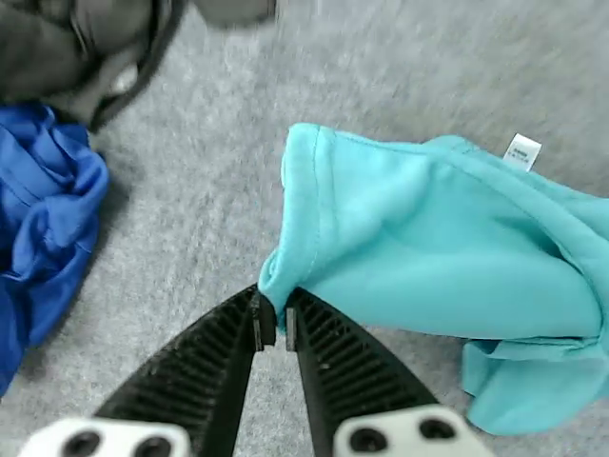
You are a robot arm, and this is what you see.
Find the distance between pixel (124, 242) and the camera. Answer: about 10.4in
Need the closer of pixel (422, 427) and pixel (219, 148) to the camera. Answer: pixel (422, 427)
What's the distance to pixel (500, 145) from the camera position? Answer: about 10.2in
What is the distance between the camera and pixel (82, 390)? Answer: about 10.9in
